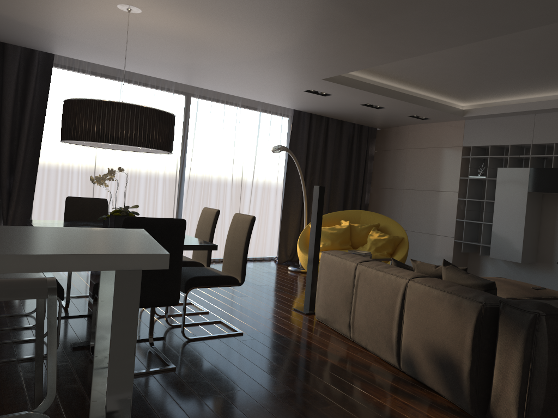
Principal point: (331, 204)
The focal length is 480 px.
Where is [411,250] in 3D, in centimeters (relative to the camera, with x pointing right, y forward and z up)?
(133, 800, -77)

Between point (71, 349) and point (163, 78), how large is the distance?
3.90m

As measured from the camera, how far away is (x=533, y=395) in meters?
2.44

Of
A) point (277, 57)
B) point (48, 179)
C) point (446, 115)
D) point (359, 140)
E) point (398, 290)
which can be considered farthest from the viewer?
point (359, 140)

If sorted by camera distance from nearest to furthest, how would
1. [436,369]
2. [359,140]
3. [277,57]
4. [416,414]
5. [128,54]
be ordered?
[416,414]
[436,369]
[277,57]
[128,54]
[359,140]

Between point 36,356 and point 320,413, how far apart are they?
1408 mm

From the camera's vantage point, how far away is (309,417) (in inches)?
100

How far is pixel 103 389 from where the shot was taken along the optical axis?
5.73ft

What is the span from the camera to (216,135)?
7313mm

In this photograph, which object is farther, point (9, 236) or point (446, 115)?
point (446, 115)

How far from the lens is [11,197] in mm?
5410

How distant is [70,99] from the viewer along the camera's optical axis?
3.42 meters

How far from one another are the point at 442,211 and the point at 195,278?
4821mm

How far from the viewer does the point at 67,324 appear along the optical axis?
376 centimetres

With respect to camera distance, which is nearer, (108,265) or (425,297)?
(108,265)

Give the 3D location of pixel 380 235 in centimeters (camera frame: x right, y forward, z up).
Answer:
(66, 651, -42)

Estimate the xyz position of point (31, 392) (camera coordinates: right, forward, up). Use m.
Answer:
(-1.61, 2.56, -1.01)

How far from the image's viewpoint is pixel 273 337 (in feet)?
12.7

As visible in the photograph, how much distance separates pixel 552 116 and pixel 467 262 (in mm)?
2565

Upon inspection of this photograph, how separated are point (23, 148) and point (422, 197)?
5.57 metres

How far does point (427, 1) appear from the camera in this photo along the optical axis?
10.3 feet

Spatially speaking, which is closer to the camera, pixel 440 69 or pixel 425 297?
pixel 425 297

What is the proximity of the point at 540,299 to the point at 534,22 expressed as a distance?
256 cm
